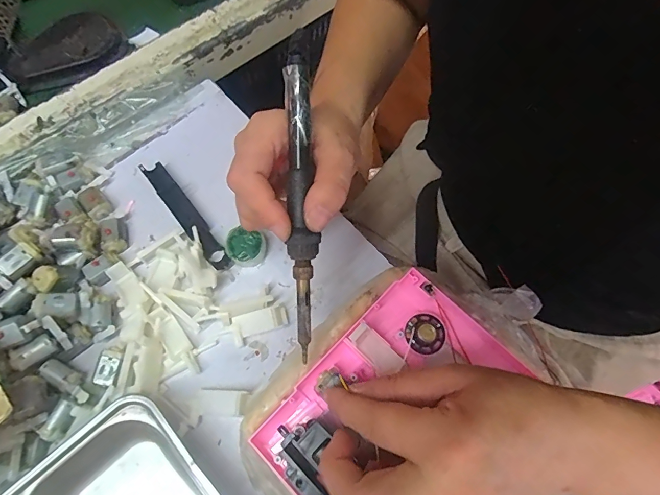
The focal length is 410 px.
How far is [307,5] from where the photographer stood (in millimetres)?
475

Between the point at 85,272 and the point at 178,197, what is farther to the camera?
the point at 178,197

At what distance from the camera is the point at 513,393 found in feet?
0.694

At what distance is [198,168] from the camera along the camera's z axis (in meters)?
0.382

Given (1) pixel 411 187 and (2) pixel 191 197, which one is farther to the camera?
(1) pixel 411 187

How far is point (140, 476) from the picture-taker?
279mm

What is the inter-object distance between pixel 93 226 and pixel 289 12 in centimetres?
31.9

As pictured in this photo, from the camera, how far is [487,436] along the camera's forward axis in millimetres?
185

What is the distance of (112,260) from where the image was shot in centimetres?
33.2

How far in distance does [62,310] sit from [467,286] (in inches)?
13.55

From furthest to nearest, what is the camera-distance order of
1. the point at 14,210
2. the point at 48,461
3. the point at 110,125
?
the point at 110,125, the point at 14,210, the point at 48,461

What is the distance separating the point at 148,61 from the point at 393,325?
353mm

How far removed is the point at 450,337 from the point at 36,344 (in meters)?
0.291

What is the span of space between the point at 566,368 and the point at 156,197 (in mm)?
413

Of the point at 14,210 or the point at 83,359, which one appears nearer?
the point at 83,359

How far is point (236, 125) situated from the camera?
1.314 feet

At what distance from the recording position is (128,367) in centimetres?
29.4

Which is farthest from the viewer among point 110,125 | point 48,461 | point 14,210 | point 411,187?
point 411,187

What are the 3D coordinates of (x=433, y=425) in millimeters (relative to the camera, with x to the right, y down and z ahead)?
(49, 83, 190)

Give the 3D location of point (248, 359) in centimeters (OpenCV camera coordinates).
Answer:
(-6.4, 8.8, 31.6)

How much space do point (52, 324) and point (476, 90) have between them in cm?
45.3

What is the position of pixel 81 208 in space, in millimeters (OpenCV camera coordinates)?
(-212, -34, 346)

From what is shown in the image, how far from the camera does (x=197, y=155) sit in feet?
1.267
